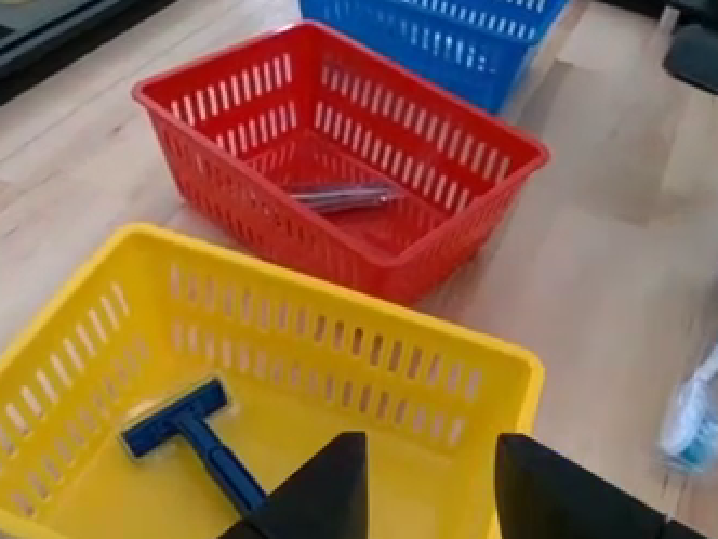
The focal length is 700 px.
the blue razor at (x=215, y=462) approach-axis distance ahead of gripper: 0.11 m
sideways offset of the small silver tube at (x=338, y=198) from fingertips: left: 0.03 m
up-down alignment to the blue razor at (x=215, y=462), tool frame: down: 0.06 m
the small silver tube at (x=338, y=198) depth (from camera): 0.34 m
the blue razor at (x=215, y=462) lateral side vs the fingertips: left
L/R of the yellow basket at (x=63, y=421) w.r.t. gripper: left
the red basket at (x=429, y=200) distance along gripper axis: 0.26 m
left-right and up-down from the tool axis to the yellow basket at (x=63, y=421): left: 0.11 m, then down: 0.05 m
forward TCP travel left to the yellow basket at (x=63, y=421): 0.11 m
